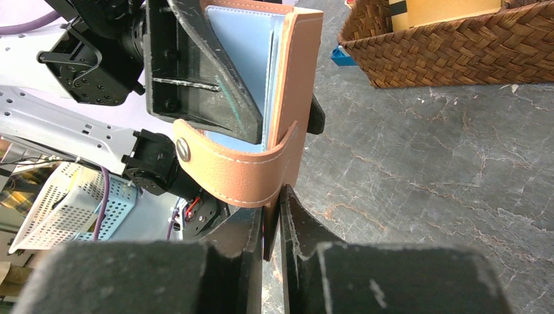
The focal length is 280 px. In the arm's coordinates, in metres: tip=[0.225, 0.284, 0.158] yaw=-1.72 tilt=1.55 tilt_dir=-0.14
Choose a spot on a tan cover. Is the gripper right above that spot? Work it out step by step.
Tan cover: pixel (243, 176)
Going straight down, the gripper lands at: (395, 258)
Offset right in the image ≈ 0.023 m, ignoring height (the point only appears left of the landing spot because of the viewpoint)
Offset up in the image ≈ -0.022 m, ignoring height (the point only appears above the landing spot because of the viewpoint)
Image right, in the arm's axes = (cos(yaw), sin(yaw)) = (cos(-1.72), sin(-1.72)) = (-0.149, -0.989)
Image up, in the arm's axes = (-sin(yaw), cos(yaw)) = (0.989, -0.149)
Move = offset right × image right + offset up × image up = 0.023 × (-0.149, -0.989) + (-0.022) × (0.989, -0.149) = (-0.025, -0.019) m
New position = tip + move = (0.225, 0.284) + (-0.025, -0.019) = (0.200, 0.265) m
Distance to move = √((-0.025)² + (-0.019)²) = 0.031 m
Lined up (within 0.02 m)? 0.031 ≥ 0.02, so no
